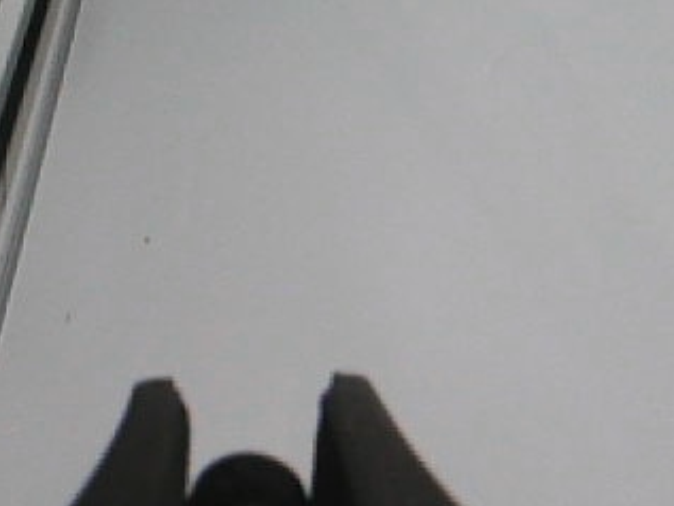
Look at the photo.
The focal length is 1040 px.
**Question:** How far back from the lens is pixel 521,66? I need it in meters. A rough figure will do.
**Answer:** 0.30 m.

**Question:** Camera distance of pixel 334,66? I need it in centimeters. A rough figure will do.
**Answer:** 35 cm.

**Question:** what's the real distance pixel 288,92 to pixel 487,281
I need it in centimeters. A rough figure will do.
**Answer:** 12 cm.

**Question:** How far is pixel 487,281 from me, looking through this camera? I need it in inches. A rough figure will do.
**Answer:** 10 in.

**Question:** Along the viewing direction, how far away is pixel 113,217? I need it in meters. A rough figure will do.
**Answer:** 0.36 m.

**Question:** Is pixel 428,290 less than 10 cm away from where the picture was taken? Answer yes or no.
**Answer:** No.

